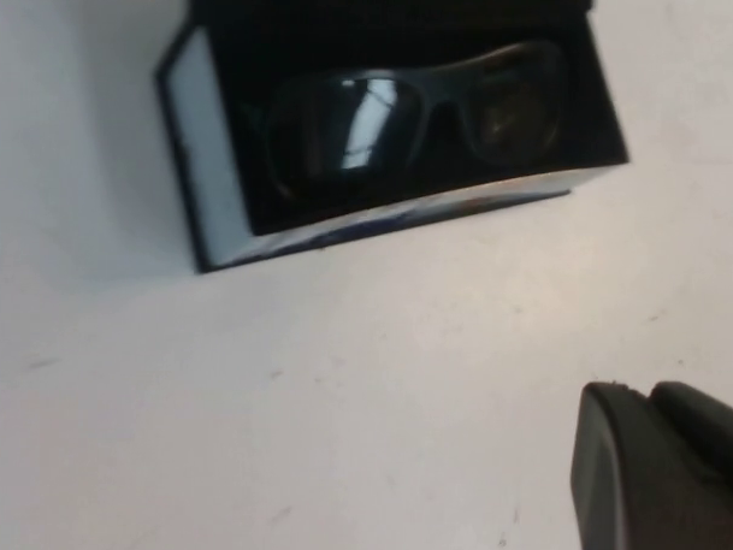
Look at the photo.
Could you estimate how far point column 494, row 348 is from the camera?
Roughly 264 mm from the viewpoint.
Could you estimate how far point column 626, row 308 is from the camera?
Roughly 297 mm from the viewpoint.
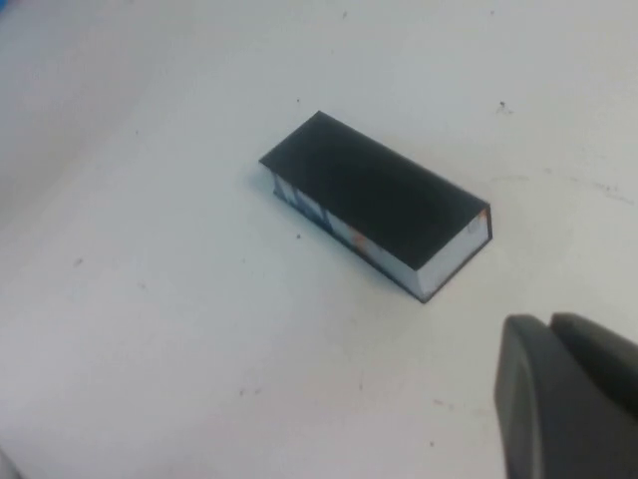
Could you estimate how far the white table at column 151, row 330 is from the camera?
Roughly 465 mm from the viewpoint.
Could you estimate how far point column 435, row 59 is from the camera?
Roughly 561 mm from the viewpoint.
